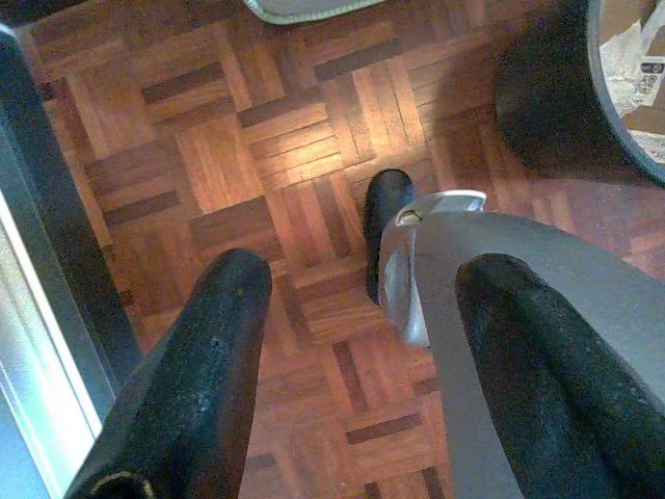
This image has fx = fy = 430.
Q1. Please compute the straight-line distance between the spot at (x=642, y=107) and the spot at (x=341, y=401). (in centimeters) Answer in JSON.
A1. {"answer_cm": 56.7}

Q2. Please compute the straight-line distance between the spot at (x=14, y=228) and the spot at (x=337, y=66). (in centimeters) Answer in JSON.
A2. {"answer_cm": 45.3}

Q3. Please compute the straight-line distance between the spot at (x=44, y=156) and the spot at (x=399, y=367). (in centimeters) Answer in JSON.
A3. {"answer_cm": 59.8}

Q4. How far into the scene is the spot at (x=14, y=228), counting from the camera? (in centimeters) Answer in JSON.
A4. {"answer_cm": 48.2}

